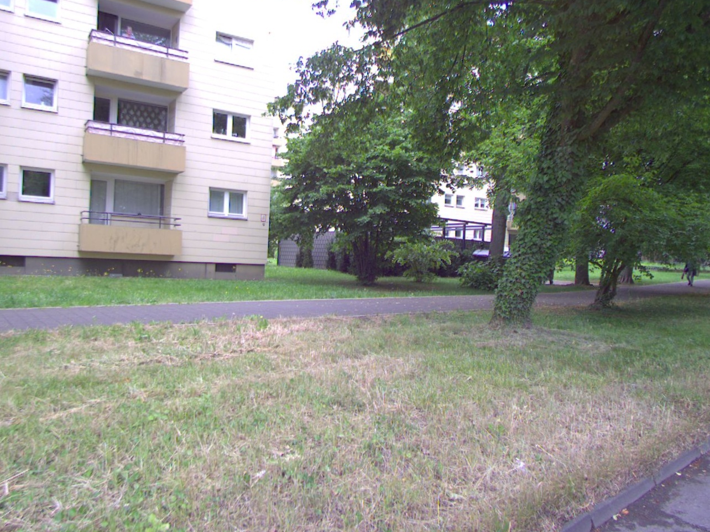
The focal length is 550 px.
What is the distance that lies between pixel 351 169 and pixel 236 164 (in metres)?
4.64

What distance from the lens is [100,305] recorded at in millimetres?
9627

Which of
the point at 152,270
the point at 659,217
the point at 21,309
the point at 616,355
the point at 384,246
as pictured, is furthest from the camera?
the point at 384,246

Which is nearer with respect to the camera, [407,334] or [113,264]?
[407,334]

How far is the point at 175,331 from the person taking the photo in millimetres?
7102

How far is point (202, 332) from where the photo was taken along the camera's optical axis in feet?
23.4

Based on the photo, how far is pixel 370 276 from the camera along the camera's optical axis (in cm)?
1980

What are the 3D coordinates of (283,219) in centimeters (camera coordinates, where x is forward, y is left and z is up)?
(2073, 272, 172)

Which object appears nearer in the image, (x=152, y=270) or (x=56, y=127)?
(x=56, y=127)

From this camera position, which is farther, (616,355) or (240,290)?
(240,290)

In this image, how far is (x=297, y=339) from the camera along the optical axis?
23.3 feet

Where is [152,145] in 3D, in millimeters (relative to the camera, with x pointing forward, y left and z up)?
(16649, 6367, 3659)

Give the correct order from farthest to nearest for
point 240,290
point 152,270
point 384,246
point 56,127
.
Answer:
point 384,246 → point 152,270 → point 56,127 → point 240,290

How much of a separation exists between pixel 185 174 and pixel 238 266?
3.60 metres

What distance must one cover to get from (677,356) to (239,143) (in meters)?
15.2

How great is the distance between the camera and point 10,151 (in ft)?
49.3

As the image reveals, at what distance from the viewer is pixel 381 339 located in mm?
7100

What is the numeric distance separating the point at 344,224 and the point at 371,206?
7.98 feet

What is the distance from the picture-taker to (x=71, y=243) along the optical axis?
16.1 metres

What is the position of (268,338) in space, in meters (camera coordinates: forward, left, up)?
(7.02, 1.12, -0.90)

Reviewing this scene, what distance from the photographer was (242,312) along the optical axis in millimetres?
9378

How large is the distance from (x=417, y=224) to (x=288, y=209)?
4858 mm

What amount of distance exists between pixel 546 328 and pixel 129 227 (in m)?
12.6
